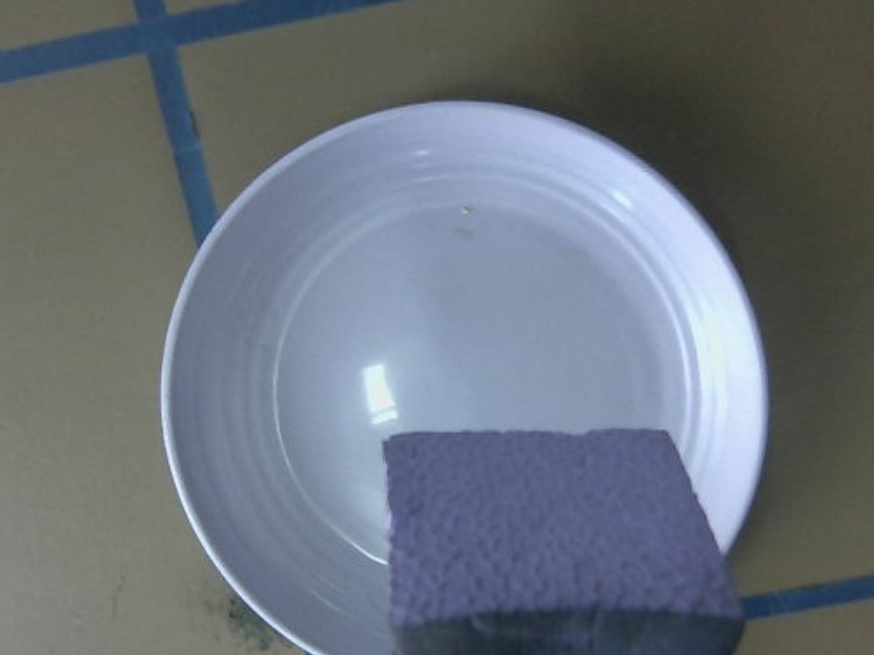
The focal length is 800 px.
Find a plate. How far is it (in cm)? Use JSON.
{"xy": [270, 330], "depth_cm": 27.3}
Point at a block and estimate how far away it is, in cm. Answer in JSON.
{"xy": [556, 572], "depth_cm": 12.9}
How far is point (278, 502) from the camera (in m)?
0.285
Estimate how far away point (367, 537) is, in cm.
29.5
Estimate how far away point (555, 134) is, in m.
0.251
